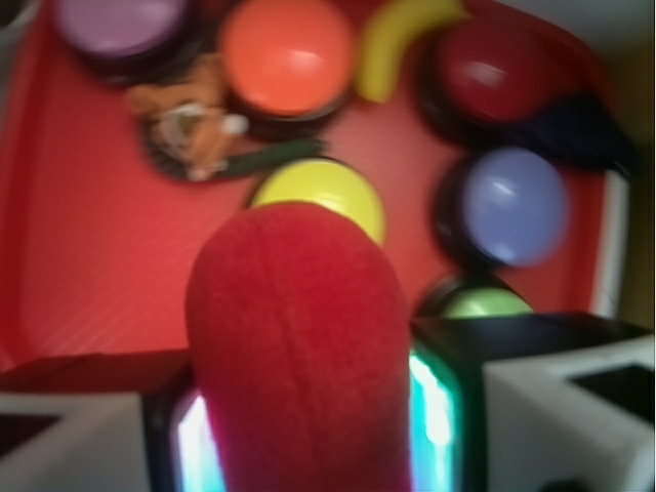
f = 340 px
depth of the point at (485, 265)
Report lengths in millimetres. ~212 millimetres.
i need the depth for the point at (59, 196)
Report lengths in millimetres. ~188 millimetres.
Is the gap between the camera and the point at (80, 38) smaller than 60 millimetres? No.
